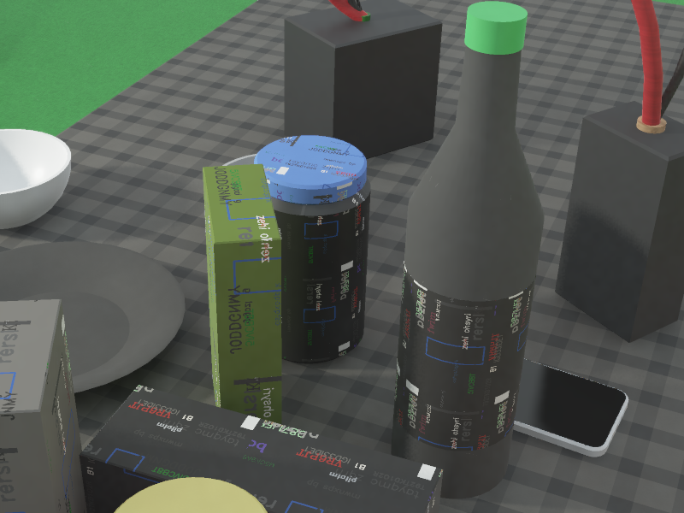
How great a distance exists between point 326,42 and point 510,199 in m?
0.447

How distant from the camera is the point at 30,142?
975 millimetres

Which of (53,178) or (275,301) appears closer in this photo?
(275,301)

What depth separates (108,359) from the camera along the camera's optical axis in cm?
77.7

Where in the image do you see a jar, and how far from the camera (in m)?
[320,243], 0.724 m

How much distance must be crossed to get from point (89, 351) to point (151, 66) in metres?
2.341

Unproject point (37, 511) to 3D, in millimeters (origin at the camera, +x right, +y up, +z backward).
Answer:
(-148, -124, -527)

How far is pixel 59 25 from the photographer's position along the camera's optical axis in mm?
3263

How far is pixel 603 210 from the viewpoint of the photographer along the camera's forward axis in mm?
797

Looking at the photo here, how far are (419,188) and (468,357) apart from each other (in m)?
0.100

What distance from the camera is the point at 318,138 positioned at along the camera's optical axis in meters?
0.763

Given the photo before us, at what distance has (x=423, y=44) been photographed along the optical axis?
1027 millimetres

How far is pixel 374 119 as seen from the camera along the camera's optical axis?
1036 mm

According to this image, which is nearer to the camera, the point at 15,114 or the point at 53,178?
the point at 53,178

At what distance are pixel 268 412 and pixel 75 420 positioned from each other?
0.408 ft

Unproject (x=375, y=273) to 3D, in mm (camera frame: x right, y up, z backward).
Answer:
(28, -14, -888)

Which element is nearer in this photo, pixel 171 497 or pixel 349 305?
pixel 171 497

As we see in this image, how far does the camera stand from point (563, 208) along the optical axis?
987 mm
